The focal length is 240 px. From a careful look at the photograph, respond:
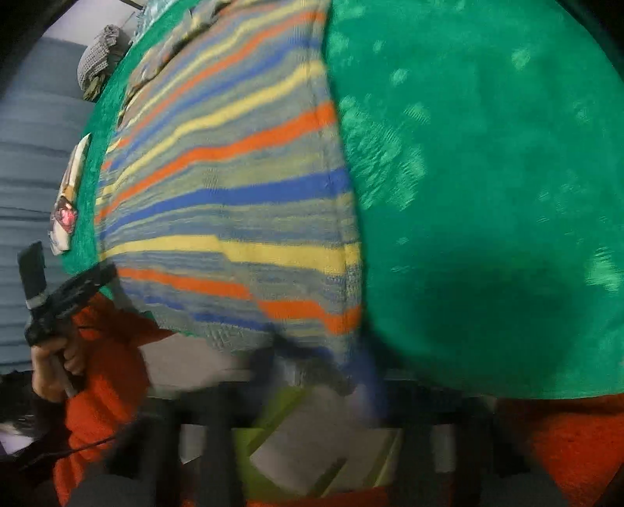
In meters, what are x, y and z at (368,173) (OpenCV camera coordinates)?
(0.020, -0.034, 0.083)

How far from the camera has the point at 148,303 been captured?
0.666 feet

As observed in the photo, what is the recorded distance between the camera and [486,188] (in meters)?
0.064

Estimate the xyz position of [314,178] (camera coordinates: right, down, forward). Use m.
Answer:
(0.001, -0.034, 0.090)

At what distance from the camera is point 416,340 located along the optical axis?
0.099m

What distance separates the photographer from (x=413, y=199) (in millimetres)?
79

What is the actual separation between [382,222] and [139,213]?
0.194 meters

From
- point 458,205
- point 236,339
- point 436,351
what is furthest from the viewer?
point 236,339

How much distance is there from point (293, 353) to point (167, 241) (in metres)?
0.118

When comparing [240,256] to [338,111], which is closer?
[338,111]

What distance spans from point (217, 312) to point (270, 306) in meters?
0.051

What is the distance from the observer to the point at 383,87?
71 mm

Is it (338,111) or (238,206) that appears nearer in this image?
(338,111)

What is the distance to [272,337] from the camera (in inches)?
5.24

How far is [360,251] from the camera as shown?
95 millimetres

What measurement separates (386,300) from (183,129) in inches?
6.42

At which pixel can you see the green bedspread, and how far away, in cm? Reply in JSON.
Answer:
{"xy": [488, 195], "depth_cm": 6.5}

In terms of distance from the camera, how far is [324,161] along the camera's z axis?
0.086 m
